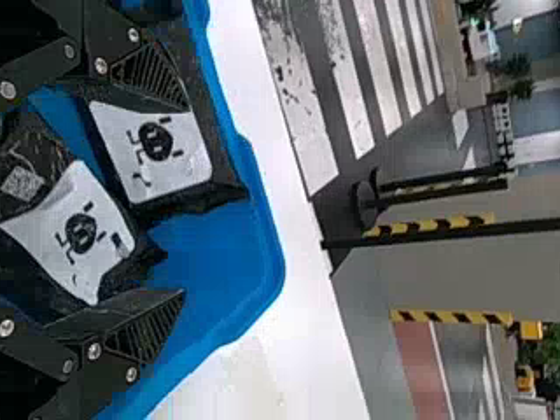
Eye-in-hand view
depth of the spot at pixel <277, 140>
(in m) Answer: about 0.447 meters
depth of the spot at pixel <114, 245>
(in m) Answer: about 0.234 meters
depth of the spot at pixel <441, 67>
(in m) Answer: about 5.828 meters
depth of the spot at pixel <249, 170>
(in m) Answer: about 0.283 meters
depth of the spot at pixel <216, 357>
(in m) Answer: about 0.332 meters
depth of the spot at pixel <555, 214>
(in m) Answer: about 1.925 meters
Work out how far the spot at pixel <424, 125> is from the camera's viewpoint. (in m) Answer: about 4.308 meters
